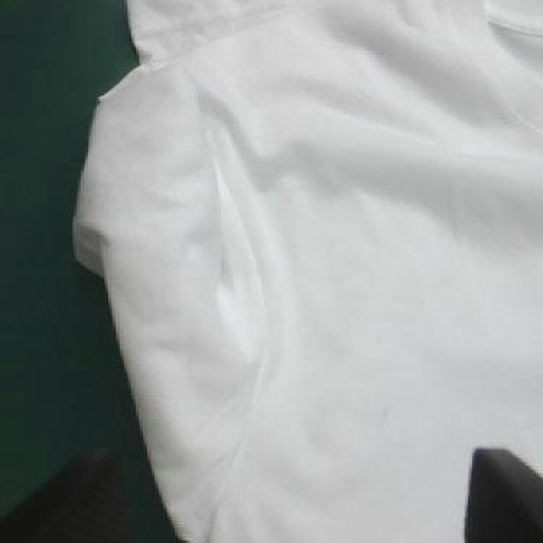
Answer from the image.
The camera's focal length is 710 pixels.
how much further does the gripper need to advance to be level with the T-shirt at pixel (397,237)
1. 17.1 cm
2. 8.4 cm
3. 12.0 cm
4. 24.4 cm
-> 4
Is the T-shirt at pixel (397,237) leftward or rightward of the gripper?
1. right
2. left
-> 1
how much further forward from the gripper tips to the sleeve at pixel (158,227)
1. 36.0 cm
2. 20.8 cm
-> 2
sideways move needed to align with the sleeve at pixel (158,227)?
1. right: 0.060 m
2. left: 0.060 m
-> 2
